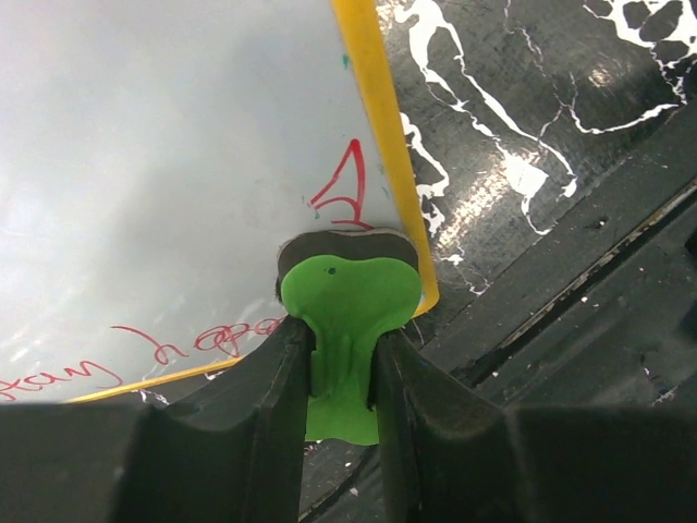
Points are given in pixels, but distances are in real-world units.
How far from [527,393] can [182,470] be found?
21.4 centimetres

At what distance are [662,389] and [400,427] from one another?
8.02 inches

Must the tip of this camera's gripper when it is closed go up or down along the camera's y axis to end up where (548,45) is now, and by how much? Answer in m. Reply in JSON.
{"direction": "up", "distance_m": 0.106}

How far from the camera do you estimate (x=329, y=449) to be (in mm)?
245

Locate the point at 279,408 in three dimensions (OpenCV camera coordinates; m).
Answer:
(-0.012, 0.025, 0.080)

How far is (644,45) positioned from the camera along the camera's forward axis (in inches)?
7.30

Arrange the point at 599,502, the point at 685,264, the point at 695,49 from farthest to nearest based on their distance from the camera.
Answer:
the point at 685,264 > the point at 695,49 > the point at 599,502

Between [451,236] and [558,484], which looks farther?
[451,236]

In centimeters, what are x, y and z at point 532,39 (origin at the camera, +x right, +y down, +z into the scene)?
(7.4, -8.9, 18.8)

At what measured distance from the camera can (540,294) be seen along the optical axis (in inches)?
8.50

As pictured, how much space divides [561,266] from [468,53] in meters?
0.101

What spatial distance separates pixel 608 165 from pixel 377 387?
0.147 meters

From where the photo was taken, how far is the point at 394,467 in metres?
0.082

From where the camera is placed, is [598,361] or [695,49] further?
[598,361]

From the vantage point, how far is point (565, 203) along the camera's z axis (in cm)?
20.2

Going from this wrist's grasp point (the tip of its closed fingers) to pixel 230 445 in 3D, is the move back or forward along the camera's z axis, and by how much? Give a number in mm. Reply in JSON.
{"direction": "back", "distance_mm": 100}

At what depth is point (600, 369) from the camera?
0.725 feet

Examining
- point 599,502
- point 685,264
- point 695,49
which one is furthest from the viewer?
point 685,264

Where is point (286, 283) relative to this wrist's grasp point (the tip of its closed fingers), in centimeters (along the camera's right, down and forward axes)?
(-1.3, -1.3, -2.6)

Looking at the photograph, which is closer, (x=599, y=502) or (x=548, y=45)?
(x=599, y=502)

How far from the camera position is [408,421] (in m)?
0.070

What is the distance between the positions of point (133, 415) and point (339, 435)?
0.382 ft

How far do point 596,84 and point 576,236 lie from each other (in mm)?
63

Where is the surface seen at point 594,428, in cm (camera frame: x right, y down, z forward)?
(1.7, 1.1, 3.2)

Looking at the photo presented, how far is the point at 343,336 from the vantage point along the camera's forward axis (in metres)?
0.128

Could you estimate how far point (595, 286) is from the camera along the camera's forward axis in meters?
0.213

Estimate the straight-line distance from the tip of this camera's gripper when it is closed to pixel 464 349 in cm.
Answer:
9.8
